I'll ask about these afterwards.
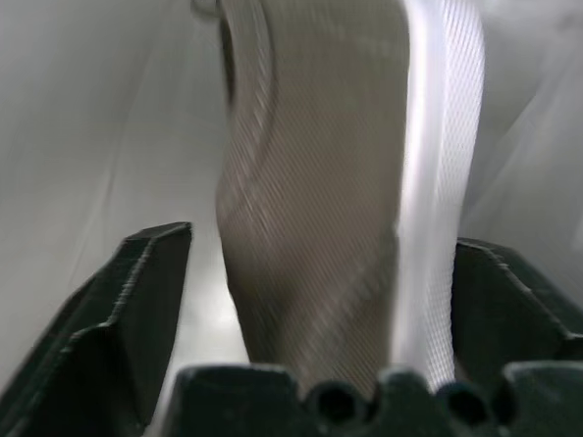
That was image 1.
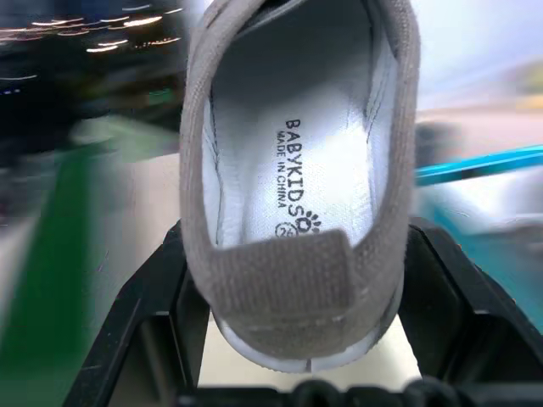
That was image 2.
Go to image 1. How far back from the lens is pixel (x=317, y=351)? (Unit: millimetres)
75
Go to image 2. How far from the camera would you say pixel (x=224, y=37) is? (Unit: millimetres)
74
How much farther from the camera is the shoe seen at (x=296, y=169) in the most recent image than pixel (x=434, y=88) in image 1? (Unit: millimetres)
34
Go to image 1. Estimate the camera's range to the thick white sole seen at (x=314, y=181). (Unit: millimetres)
80
